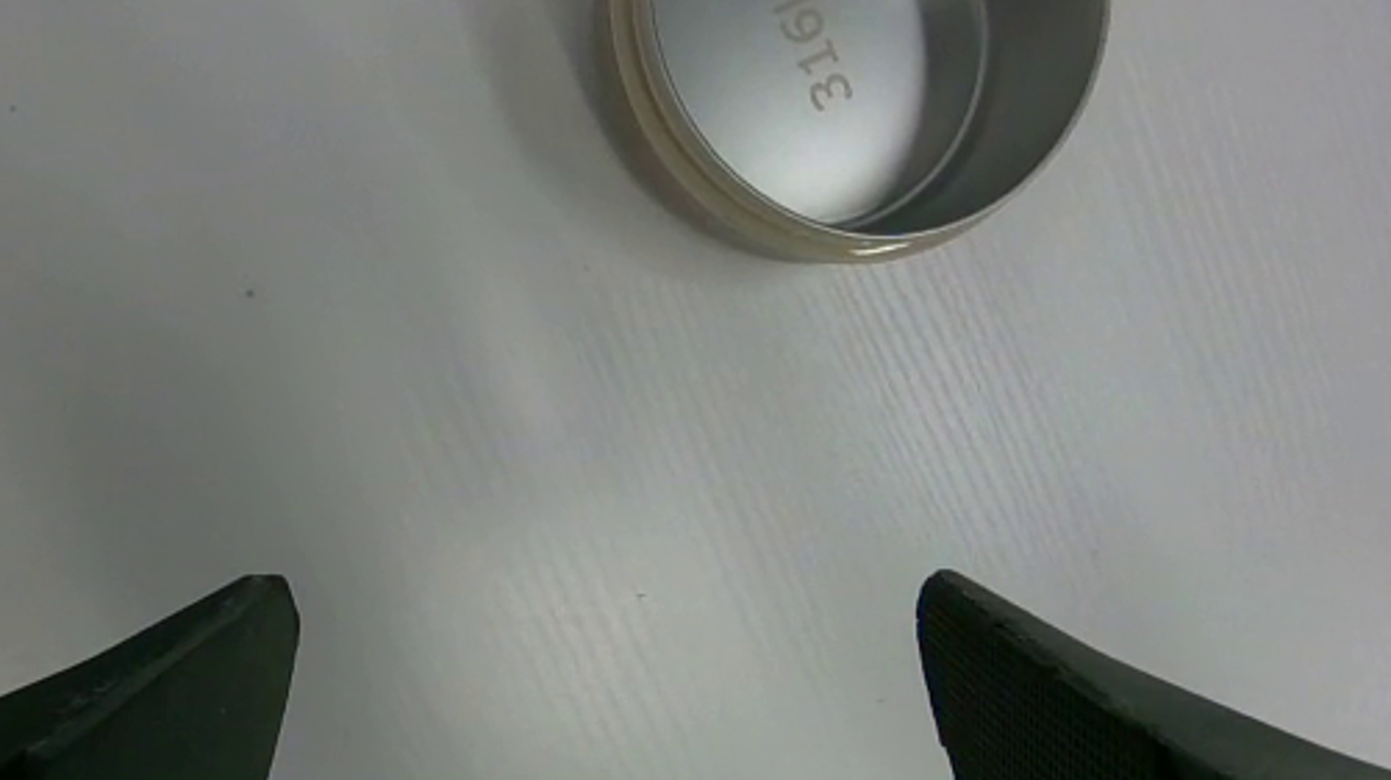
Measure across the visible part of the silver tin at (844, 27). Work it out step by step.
True size ~ 11.6 cm
Edges: (601, 27), (1106, 27)
Size in the image = 1106 - 601 = 505 px
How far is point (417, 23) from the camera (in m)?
0.271
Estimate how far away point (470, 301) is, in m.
0.282
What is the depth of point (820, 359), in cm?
30.0
